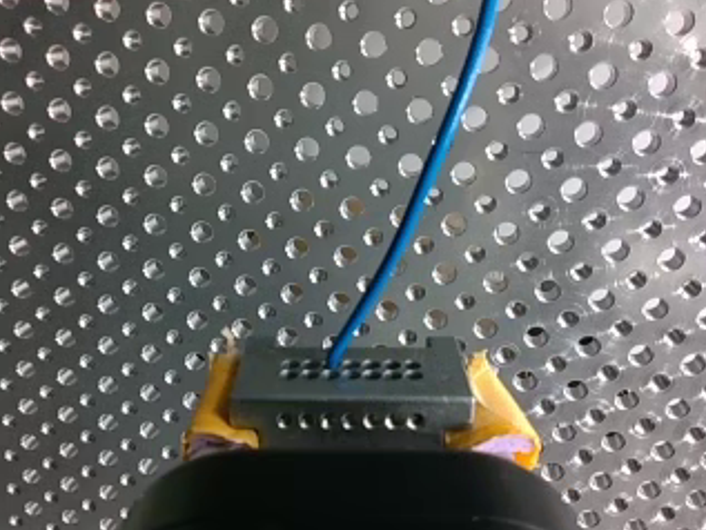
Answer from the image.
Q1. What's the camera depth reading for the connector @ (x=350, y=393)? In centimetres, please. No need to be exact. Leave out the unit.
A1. 12

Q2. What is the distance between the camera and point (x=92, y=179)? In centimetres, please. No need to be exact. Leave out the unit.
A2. 27

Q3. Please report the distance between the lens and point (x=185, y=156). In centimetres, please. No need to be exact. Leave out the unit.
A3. 27

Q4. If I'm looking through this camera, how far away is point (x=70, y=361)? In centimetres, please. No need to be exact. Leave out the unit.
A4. 30

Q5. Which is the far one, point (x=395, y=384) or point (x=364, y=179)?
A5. point (x=364, y=179)

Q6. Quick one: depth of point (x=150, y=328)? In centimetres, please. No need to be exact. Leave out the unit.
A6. 29

